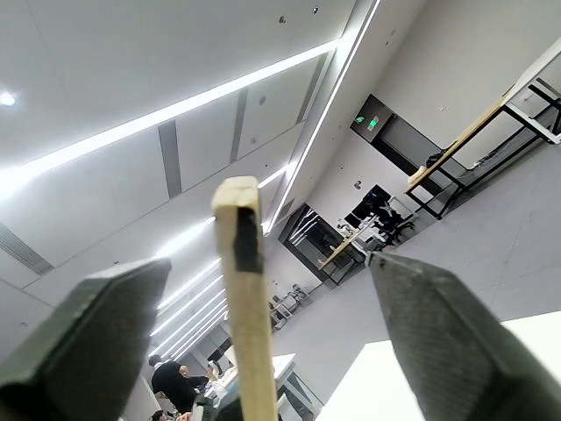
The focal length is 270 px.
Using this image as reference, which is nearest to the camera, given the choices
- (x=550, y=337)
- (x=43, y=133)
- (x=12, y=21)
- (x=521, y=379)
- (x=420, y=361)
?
(x=521, y=379)

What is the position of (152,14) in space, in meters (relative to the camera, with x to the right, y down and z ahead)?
(-0.724, -1.256, 1.533)

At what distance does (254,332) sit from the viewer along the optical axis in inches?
2.74

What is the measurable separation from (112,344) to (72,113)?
6.862 ft

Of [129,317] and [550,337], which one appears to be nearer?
[129,317]

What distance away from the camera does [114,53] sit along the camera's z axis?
153.9 centimetres

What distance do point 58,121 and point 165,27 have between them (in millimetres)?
860

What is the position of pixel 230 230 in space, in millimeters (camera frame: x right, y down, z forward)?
(-11, 0, 60)

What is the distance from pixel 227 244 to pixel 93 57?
199.8cm

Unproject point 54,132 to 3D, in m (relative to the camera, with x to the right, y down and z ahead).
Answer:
(-1.349, -0.597, 1.607)

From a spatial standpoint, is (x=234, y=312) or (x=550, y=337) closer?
(x=234, y=312)

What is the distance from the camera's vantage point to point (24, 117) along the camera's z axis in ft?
4.726

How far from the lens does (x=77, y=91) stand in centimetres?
154.3

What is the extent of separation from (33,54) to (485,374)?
6.436 feet

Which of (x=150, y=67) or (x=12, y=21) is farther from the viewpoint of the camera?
(x=150, y=67)

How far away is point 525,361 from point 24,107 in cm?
207.5

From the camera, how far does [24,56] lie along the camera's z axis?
4.116 feet

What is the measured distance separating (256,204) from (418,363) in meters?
0.062

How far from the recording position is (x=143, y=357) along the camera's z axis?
74 mm

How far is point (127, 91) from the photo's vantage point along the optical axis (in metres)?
1.743

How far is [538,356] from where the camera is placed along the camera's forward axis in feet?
1.128

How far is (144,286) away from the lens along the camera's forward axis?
7.6 centimetres

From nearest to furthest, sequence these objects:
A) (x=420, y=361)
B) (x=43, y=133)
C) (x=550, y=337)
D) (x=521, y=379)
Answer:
(x=521, y=379) → (x=420, y=361) → (x=550, y=337) → (x=43, y=133)
